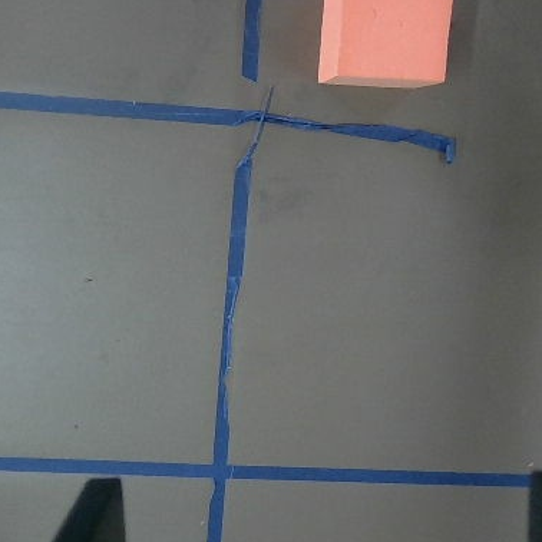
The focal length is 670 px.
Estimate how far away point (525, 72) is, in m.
0.425
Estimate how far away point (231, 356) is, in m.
0.447
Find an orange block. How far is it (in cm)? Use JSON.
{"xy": [386, 10], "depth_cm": 35.4}
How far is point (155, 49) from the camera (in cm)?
40.7
